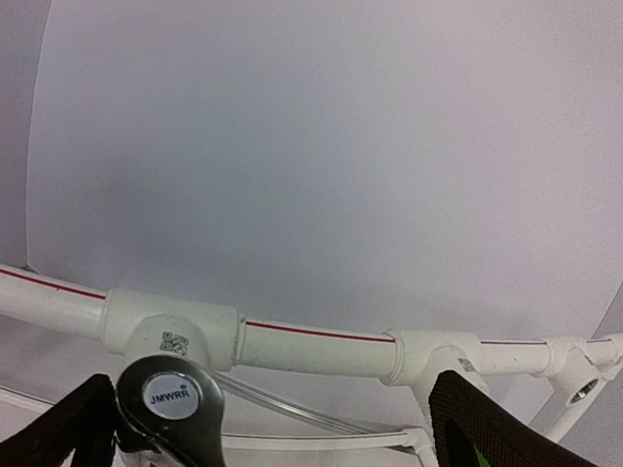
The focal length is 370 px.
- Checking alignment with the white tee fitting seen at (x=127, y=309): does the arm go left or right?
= left
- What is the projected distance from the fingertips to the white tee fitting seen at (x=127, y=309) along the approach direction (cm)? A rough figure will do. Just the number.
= 6
